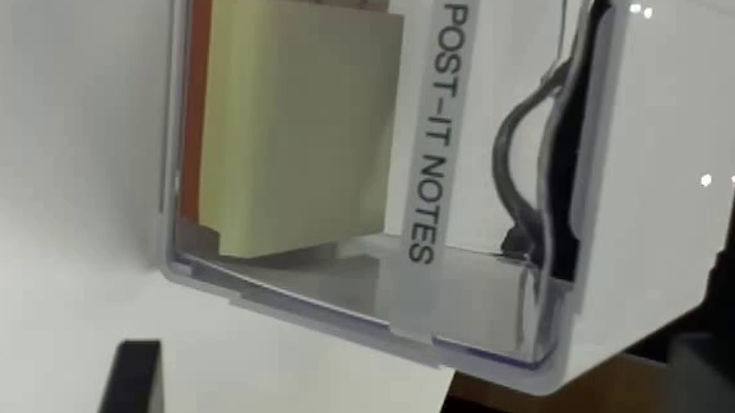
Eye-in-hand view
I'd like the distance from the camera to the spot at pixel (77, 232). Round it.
Looks like 11 inches.
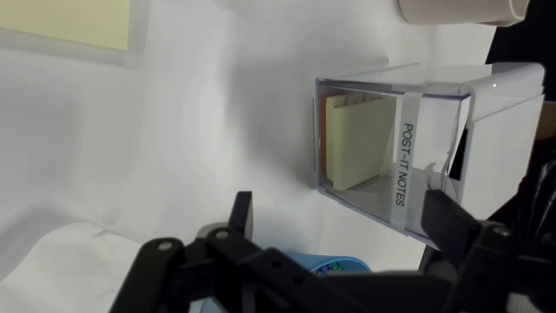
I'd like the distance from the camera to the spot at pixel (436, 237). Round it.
Looks like 6 inches.
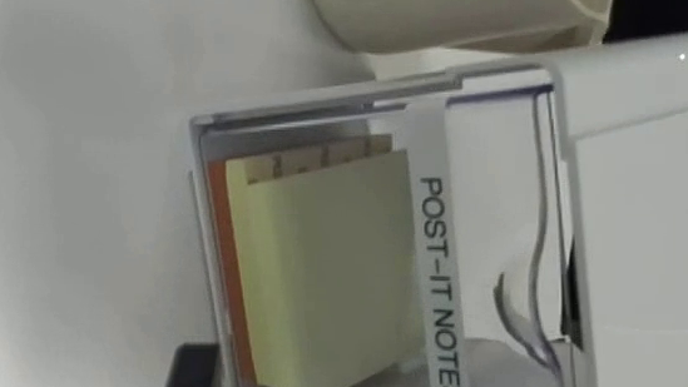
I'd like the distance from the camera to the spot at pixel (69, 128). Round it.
Looks like 11 inches.
